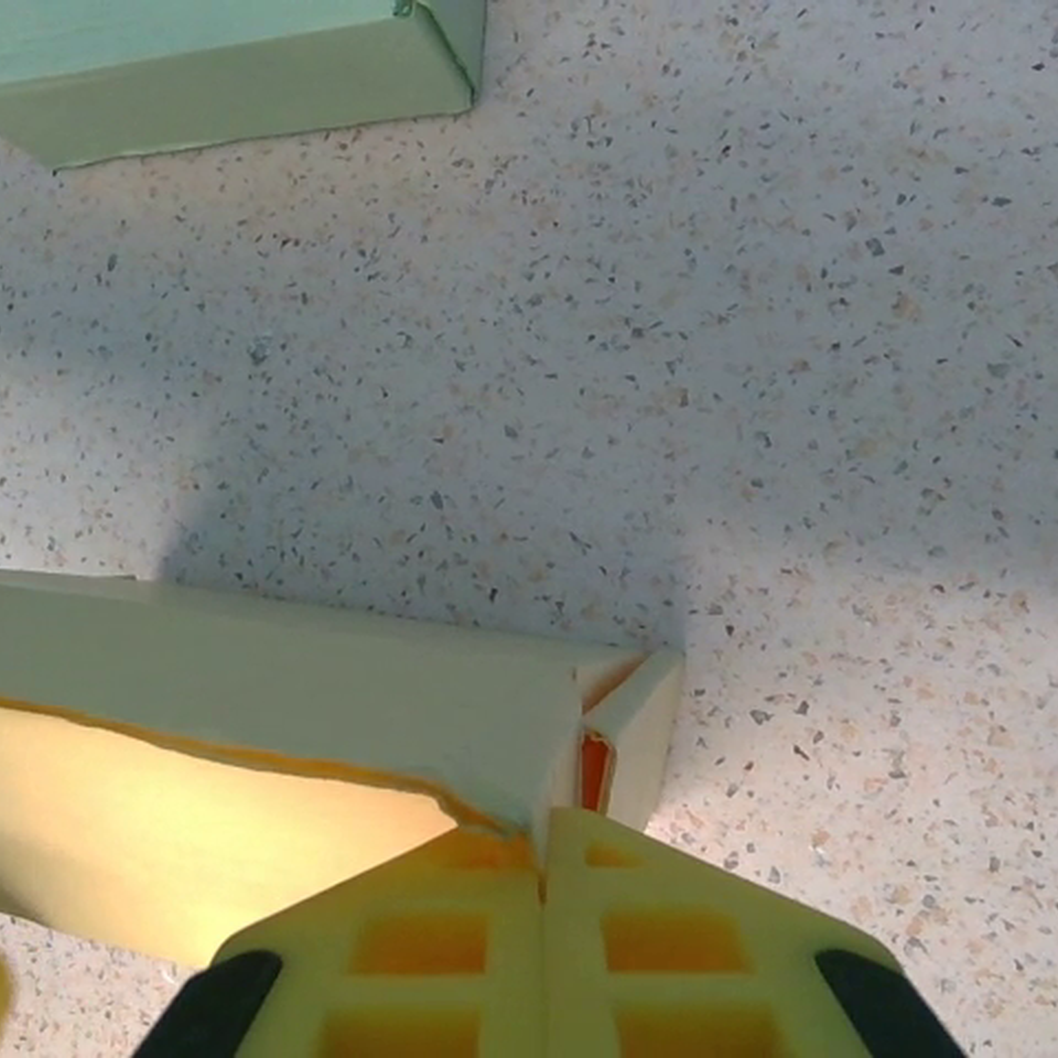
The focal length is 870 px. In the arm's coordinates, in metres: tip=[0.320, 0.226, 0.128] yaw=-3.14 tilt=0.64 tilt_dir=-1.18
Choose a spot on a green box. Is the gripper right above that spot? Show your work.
Green box: at (199, 67)
Spot straight below the gripper: (678, 743)
Gap right in the picture ≈ -0.111 m
Gap up in the picture ≈ 0.171 m
Picture right, in the arm's axes = (cos(yaw), sin(yaw)) = (cos(-3.14), sin(-3.14)) = (-1.000, -0.002)
Picture up, in the arm's axes = (-sin(yaw), cos(yaw)) = (0.002, -1.000)
Move = gap right · picture right + gap up · picture up = -0.111 · (-1.000, -0.002) + 0.171 · (0.002, -1.000) = (0.111, -0.171) m
New position = tip + move = (0.320, 0.226) + (0.111, -0.171) = (0.431, 0.055) m
Distance to move = √(0.111² + (-0.171)²) = 0.204 m
Lined up (within 0.02 m)? 0.204 ≥ 0.02, so no
